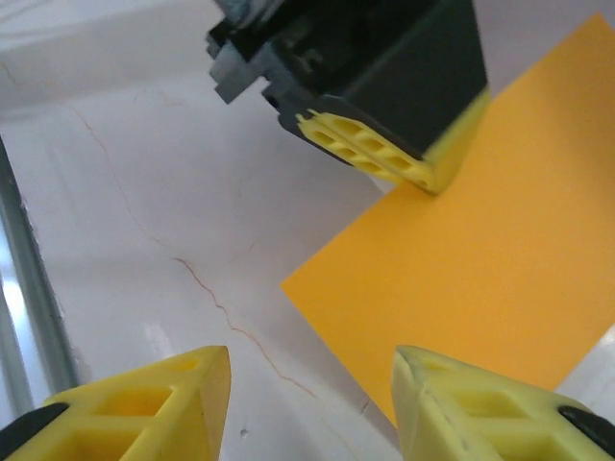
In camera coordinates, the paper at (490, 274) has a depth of 15 cm.
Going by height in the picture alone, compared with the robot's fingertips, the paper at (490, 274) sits higher.
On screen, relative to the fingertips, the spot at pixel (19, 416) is lower.
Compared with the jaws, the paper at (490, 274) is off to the right.
